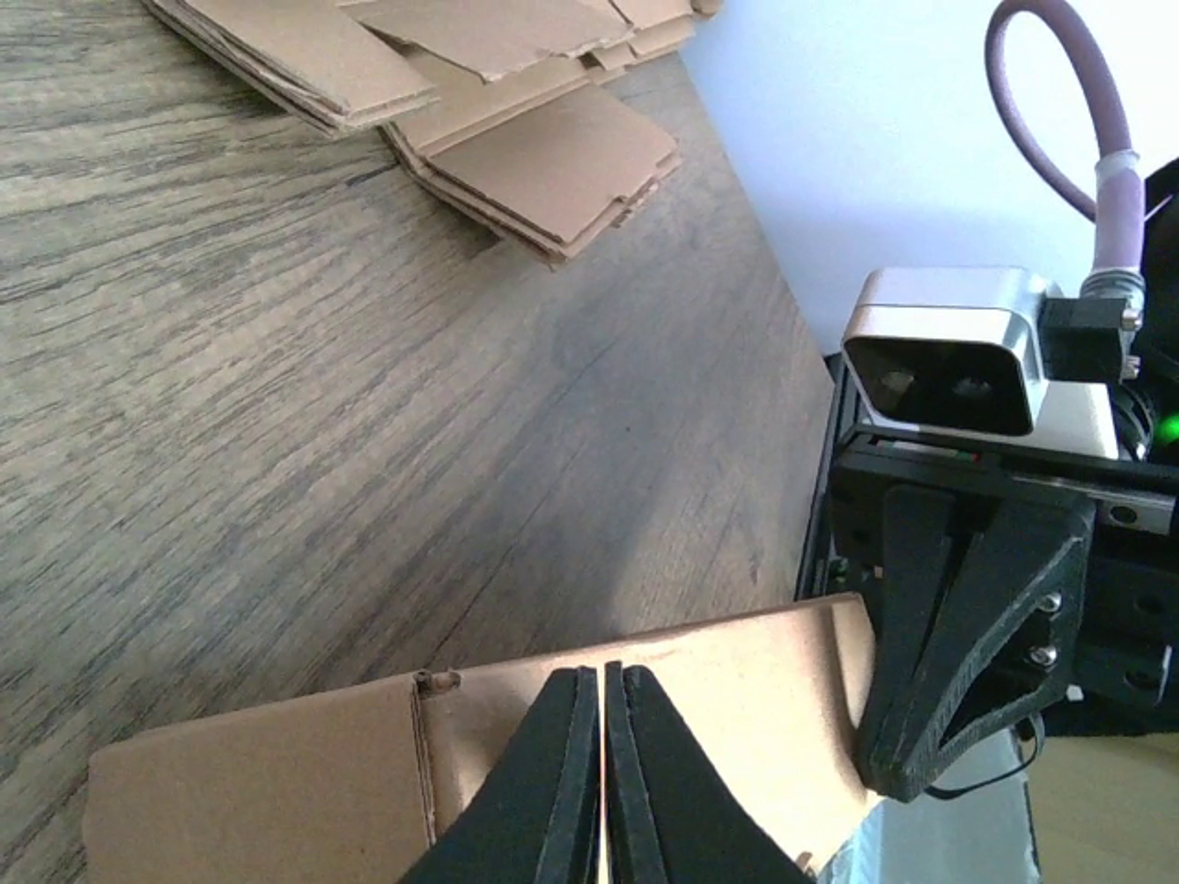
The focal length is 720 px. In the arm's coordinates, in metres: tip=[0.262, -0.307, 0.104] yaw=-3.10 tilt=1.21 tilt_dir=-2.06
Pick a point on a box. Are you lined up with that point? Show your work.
Box: pixel (325, 787)
Going straight down, the gripper lands at: (217, 759)
Offset right in the picture ≈ -0.020 m (as if seen from straight overhead; perspective puts the point's pixel right of the landing spot)
Offset up in the picture ≈ -0.009 m
Picture right, in the arm's axes = (cos(yaw), sin(yaw)) = (cos(-3.10), sin(-3.10)) = (-0.999, -0.042)
Picture up, in the arm's axes = (-sin(yaw), cos(yaw)) = (0.042, -0.999)
Move = offset right × picture right + offset up × picture up = -0.020 × (-0.999, -0.042) + (-0.009) × (0.042, -0.999) = (0.020, 0.010) m
Goal = tip + move = (0.262, -0.307) + (0.020, 0.010) = (0.282, -0.297) m
Length of the move = √(0.020² + 0.010²) = 0.022 m
Lined up (within 0.02 m)? 0.022 ≥ 0.02, so no
